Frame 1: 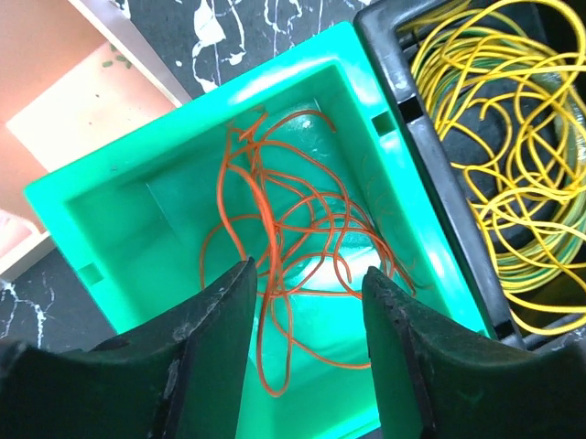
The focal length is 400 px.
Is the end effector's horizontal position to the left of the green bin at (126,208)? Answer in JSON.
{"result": false}
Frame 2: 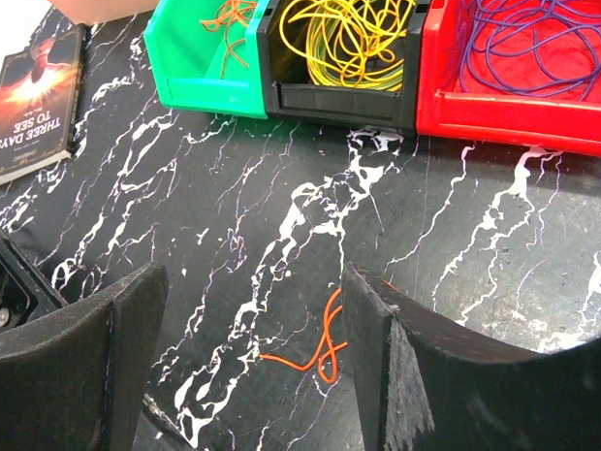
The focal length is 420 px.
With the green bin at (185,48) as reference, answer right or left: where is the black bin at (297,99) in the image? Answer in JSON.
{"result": "right"}
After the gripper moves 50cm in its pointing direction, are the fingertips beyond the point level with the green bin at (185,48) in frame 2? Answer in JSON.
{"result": true}
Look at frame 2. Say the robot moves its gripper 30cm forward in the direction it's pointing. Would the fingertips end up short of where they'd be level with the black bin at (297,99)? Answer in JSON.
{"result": false}
